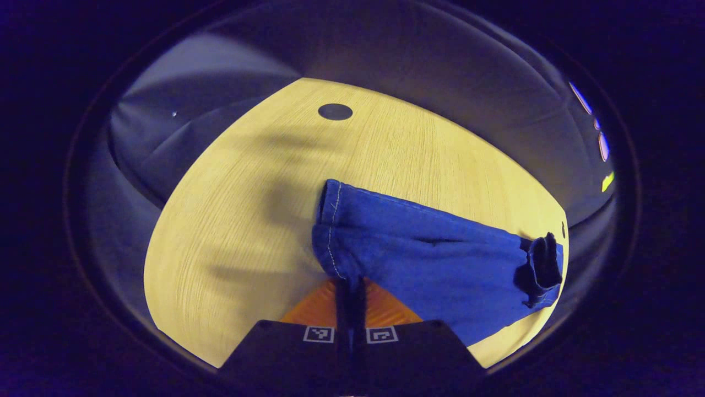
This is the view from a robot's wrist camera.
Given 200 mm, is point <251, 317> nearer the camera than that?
Yes

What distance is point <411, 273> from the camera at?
135 mm

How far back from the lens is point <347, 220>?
150 mm

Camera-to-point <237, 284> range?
112 mm

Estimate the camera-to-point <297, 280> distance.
124 mm

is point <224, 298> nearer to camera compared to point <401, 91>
Yes

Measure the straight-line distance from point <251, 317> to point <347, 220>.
134 mm

